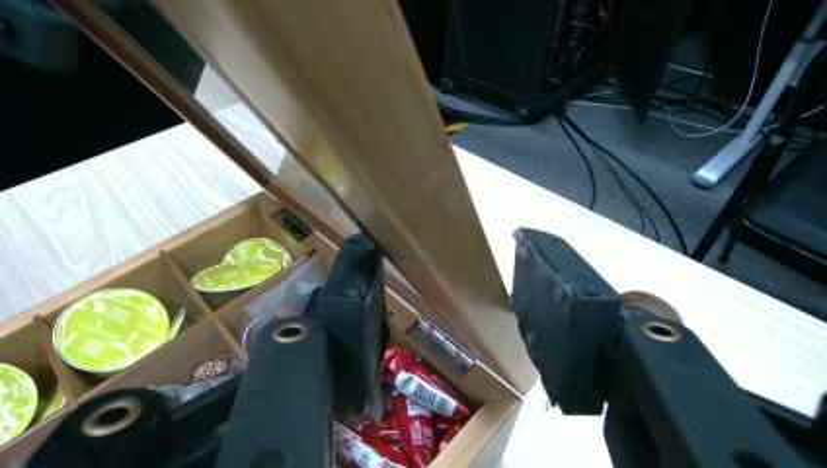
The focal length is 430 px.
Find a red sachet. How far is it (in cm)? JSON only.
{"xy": [412, 375], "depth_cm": 21.0}
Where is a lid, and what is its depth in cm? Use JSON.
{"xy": [315, 57], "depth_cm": 4.7}
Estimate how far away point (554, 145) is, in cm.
163.7
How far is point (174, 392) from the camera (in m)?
0.212
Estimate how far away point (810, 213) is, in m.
0.710
